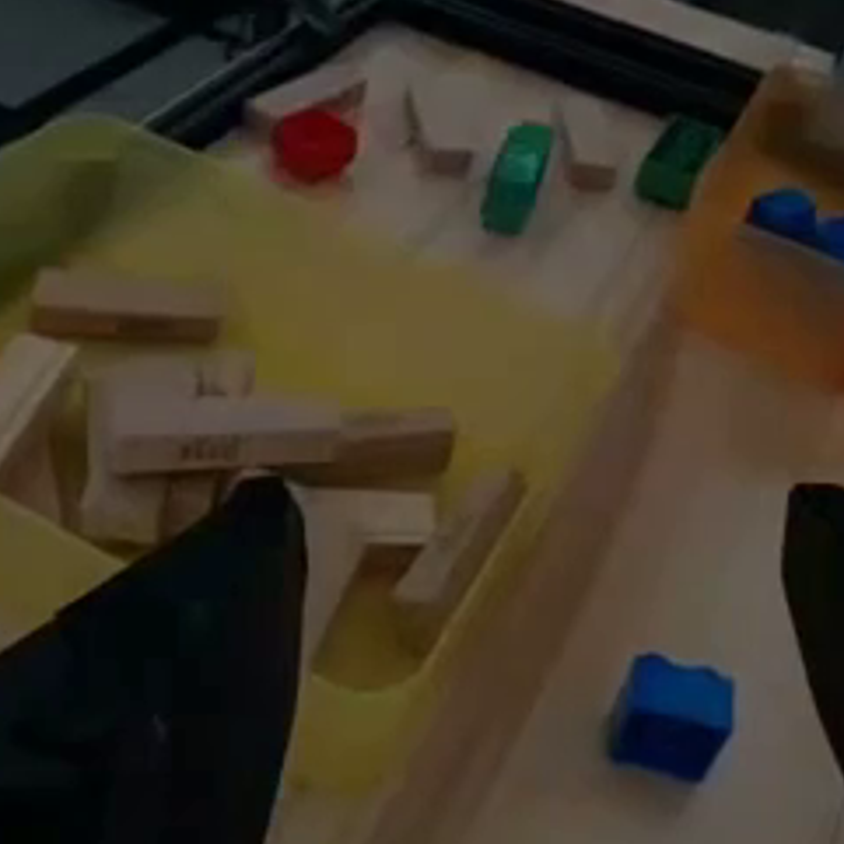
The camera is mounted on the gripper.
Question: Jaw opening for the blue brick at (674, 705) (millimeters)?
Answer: About 35 mm.

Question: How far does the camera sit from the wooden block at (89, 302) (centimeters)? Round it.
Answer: About 46 cm.

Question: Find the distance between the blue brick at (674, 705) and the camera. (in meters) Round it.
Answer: About 0.35 m.

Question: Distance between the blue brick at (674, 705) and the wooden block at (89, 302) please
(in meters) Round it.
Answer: About 0.28 m.

